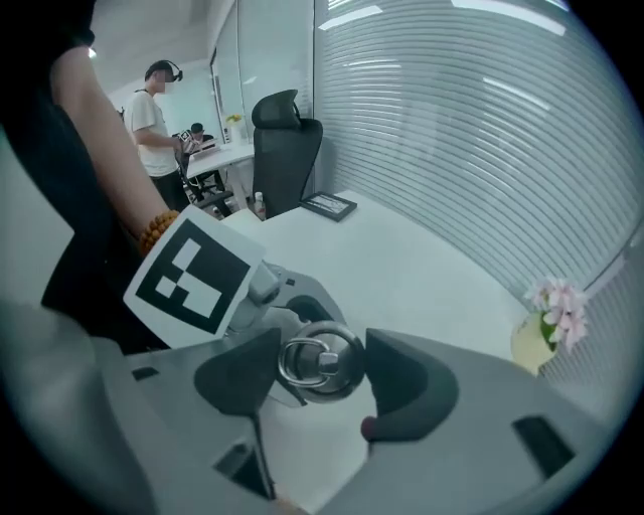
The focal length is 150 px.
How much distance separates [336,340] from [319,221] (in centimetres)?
34.7

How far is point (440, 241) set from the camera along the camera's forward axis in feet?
1.20

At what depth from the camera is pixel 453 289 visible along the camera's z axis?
0.27m

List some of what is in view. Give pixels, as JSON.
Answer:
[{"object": "person", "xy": [157, 115]}, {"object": "lid", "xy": [319, 360]}]

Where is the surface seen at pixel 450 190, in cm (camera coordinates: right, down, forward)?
(33.7, -17.4, 31.5)

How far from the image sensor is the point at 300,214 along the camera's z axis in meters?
0.43

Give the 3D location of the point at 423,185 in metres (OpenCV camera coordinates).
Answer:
(0.291, -0.205, 0.372)

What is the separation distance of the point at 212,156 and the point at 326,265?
134.0cm

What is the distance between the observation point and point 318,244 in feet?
1.15

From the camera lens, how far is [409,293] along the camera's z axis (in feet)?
0.88

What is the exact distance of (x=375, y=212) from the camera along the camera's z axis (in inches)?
17.43

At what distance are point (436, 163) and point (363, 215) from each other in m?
0.25

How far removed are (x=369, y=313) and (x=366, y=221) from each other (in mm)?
259

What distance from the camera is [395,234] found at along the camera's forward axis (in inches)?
14.81

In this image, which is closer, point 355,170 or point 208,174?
point 355,170

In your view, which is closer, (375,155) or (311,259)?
(311,259)

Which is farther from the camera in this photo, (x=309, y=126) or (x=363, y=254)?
(x=309, y=126)

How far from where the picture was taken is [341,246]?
1.135ft
